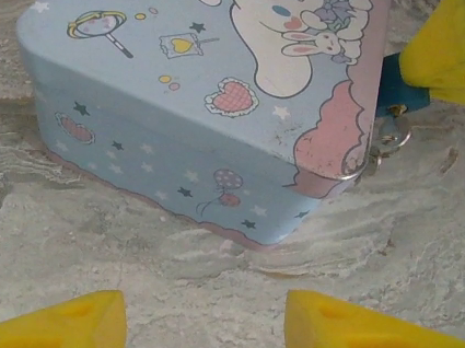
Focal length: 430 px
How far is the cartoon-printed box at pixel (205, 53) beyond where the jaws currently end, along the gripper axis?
87 millimeters
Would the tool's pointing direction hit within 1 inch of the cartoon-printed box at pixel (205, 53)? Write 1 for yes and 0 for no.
0
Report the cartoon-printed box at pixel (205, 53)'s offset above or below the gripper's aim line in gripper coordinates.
37 millimeters up
